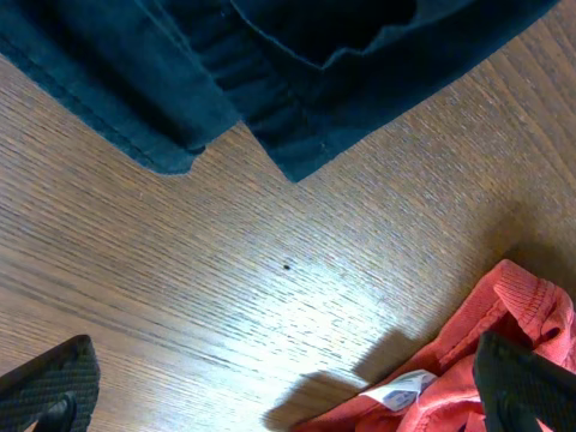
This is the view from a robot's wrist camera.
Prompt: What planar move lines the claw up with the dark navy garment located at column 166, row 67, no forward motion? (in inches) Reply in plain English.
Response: Correction is 1.1 inches to the left and 2.5 inches up.

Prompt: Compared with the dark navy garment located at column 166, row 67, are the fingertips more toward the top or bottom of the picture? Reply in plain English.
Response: The fingertips are nearer the bottom of the picture than the dark navy garment located at column 166, row 67.

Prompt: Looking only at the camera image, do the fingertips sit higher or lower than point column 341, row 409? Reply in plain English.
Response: The fingertips are higher in the camera image.

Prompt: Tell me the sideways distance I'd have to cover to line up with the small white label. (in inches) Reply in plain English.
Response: Maybe 2.3 inches to the right.

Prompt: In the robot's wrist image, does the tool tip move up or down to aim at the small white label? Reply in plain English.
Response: Down, in the image.

